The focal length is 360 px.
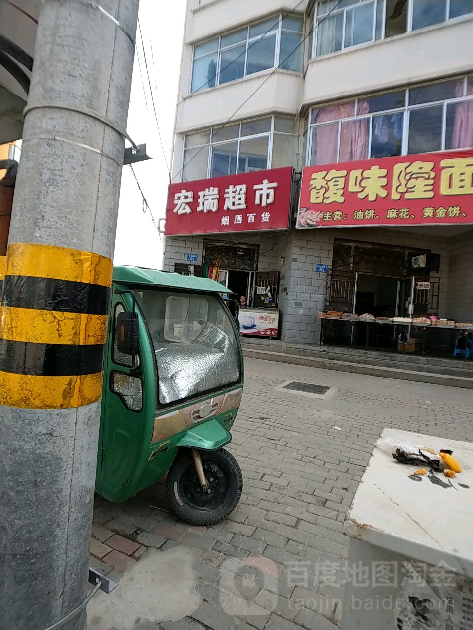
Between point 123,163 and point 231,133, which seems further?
point 231,133

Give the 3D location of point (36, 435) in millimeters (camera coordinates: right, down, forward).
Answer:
(-756, 455, 1371)

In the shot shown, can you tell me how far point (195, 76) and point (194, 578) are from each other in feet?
55.0

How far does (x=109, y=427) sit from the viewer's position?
2590 mm

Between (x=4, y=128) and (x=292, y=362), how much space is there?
9.24 metres

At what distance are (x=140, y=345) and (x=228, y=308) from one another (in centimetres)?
140

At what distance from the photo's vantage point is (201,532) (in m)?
2.74

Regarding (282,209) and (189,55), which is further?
(189,55)

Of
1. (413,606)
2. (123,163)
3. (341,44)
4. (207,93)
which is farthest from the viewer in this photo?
(207,93)

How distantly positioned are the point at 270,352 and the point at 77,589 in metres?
10.2

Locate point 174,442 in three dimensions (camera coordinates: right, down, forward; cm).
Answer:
(-45, 93, 264)

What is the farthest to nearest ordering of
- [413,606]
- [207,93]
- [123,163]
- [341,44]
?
[207,93], [341,44], [123,163], [413,606]

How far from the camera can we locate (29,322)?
1.34 metres

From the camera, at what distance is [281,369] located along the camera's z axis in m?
9.98

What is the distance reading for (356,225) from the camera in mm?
10797

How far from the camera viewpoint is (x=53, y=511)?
143 cm

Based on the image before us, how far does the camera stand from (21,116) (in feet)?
9.99

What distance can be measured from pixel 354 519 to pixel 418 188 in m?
10.9

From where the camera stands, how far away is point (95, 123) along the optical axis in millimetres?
1458

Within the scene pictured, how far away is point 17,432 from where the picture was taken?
1373 millimetres

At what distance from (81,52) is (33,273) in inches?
34.8

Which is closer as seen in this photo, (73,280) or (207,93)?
(73,280)

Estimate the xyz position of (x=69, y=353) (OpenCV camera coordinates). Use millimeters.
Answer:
(-642, 146, 1393)
